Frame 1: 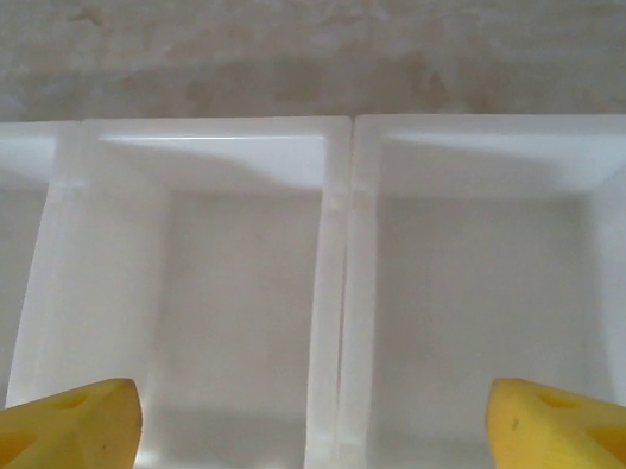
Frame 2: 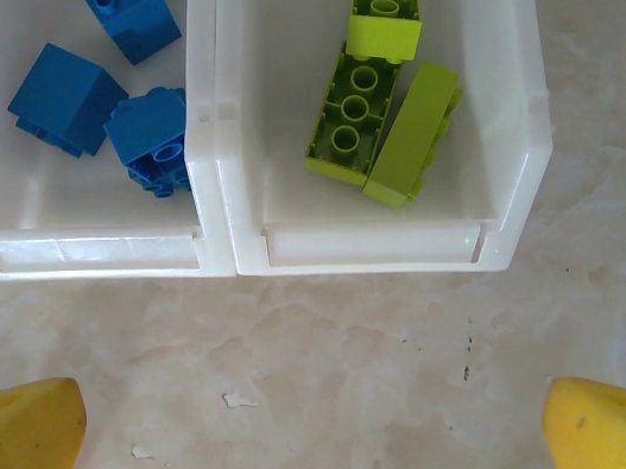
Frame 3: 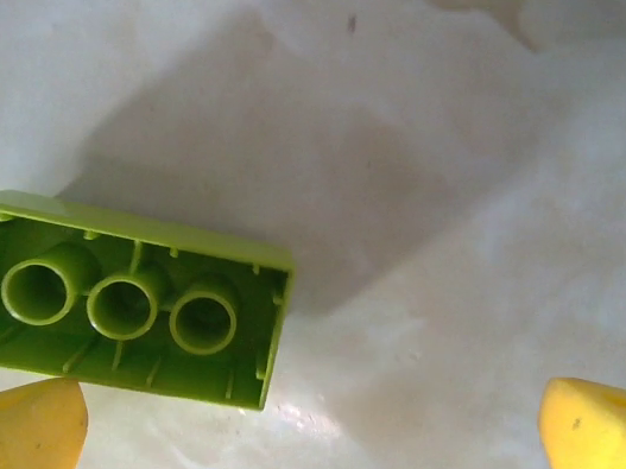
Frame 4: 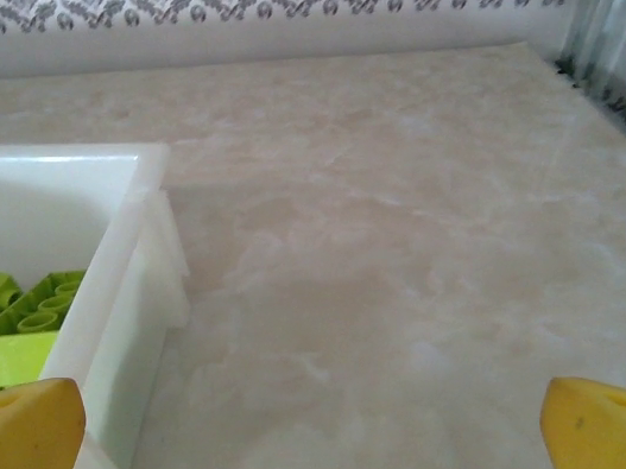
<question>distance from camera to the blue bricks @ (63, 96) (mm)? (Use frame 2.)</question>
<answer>Around 216 millimeters.</answer>
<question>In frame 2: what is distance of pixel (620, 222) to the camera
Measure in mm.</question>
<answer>Around 237 millimeters.</answer>
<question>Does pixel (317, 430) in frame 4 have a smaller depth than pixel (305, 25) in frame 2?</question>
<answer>Yep.</answer>
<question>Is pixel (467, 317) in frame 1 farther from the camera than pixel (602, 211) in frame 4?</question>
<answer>Nope.</answer>
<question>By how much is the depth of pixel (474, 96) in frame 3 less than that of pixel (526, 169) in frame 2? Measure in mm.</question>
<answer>55 millimeters.</answer>
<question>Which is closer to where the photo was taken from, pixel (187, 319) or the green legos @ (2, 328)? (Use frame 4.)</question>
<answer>The green legos @ (2, 328).</answer>
